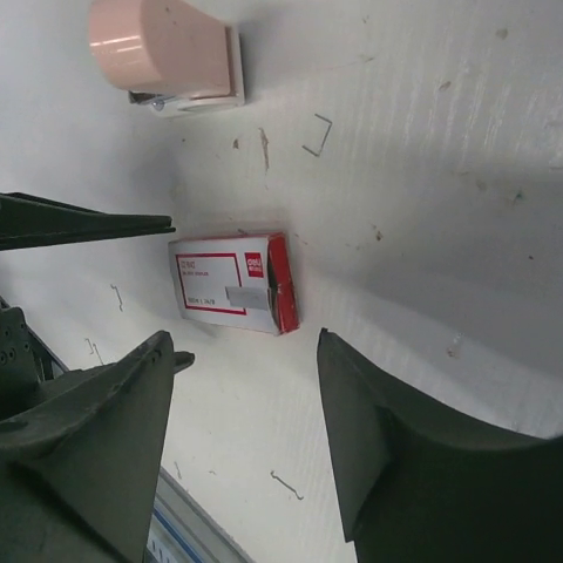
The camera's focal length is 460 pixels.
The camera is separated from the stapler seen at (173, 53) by 11.7 centimetres.
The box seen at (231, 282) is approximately 4.0 centimetres in width.
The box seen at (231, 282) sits 19.1 centimetres from the camera.
